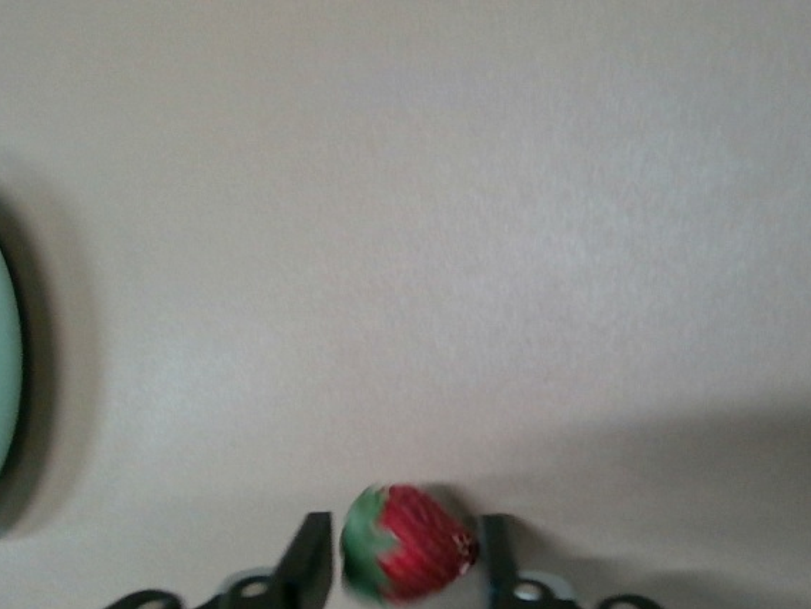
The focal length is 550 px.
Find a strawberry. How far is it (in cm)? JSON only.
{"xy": [406, 548], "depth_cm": 13.4}
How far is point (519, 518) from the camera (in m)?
0.15
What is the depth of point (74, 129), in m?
0.24
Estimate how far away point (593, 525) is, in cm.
14.5
